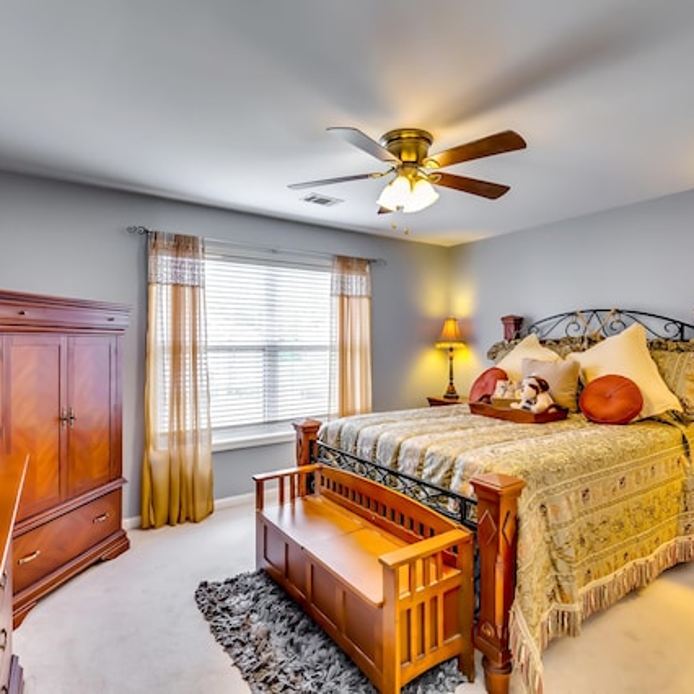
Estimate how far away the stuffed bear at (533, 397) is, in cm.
316.8
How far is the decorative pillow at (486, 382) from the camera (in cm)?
372.3
